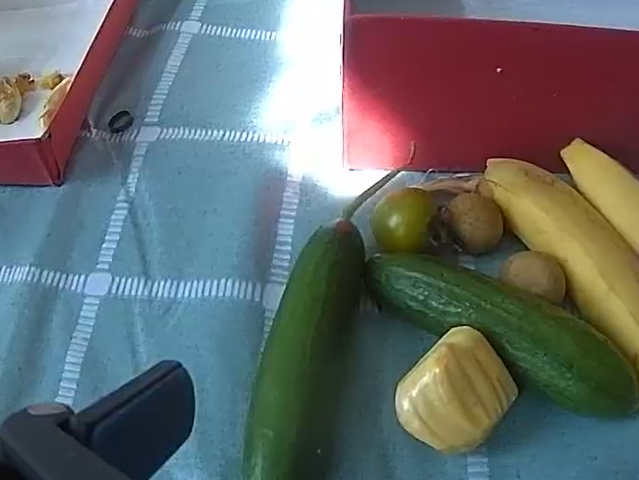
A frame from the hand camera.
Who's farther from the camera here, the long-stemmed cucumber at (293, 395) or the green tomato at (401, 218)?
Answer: green tomato
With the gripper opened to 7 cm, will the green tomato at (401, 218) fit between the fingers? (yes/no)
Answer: Yes
